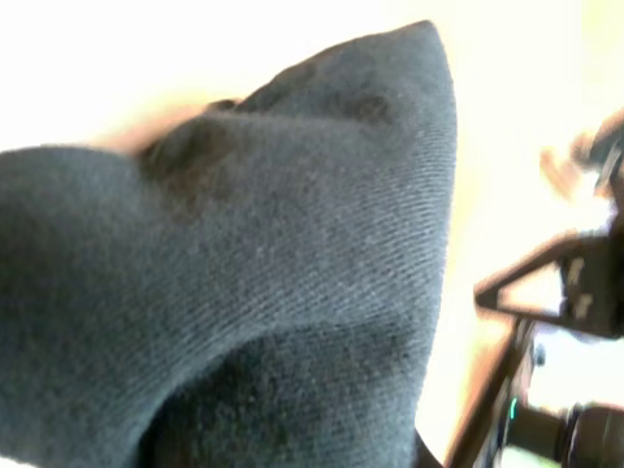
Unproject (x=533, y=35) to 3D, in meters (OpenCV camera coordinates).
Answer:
(0.282, -0.252, 0.519)

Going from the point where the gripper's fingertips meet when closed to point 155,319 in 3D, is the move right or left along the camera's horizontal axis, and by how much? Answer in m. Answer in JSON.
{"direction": "left", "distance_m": 0.031}

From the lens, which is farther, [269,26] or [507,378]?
[507,378]

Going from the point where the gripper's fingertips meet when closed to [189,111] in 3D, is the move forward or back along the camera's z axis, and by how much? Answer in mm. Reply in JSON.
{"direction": "forward", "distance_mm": 95}

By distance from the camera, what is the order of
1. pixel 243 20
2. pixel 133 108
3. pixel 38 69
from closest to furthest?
1. pixel 38 69
2. pixel 133 108
3. pixel 243 20

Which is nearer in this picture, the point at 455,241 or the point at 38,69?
the point at 38,69

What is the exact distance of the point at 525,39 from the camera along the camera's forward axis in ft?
1.643

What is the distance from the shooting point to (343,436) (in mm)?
65

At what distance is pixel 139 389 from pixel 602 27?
0.949 m

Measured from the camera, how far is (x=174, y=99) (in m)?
0.186

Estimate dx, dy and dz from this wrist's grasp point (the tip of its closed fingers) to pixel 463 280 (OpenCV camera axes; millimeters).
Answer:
(150, 13, 327)

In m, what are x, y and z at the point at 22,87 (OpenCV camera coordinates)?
(-0.097, -0.049, 0.146)

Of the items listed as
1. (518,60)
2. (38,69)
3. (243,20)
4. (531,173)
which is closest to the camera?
(38,69)

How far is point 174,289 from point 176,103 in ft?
0.437

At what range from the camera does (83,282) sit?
7.8 centimetres

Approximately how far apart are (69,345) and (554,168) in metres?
0.294

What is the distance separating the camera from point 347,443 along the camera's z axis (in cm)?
6.5

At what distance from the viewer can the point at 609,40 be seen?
2.407 ft

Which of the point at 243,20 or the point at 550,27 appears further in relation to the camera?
the point at 550,27

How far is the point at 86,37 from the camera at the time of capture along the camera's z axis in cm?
15.9

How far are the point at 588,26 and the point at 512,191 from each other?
474 millimetres

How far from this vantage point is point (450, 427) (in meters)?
0.426

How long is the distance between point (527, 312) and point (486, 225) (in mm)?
204

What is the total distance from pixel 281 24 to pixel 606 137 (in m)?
0.203

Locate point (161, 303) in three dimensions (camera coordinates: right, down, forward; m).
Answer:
(-0.026, 0.012, 0.075)

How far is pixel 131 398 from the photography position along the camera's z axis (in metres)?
0.072

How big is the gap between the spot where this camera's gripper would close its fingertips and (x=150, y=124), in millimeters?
135
